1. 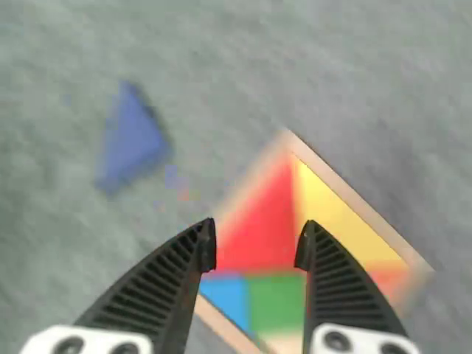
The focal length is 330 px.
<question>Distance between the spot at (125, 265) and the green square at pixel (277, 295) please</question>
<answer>95 mm</answer>
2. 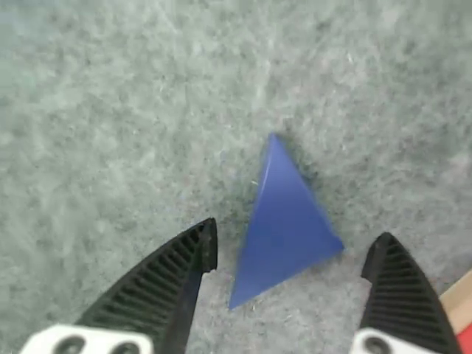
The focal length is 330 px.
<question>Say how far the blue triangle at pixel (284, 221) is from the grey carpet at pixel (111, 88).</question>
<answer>74 mm</answer>
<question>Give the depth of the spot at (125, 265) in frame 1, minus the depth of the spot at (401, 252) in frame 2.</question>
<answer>95 mm</answer>
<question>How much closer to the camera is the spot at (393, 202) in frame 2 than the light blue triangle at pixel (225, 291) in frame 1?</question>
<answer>79 mm</answer>
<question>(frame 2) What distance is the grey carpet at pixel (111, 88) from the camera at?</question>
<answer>114 mm</answer>
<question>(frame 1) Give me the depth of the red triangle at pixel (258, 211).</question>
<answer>206 mm</answer>
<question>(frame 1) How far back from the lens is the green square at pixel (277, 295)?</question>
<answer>204 mm</answer>
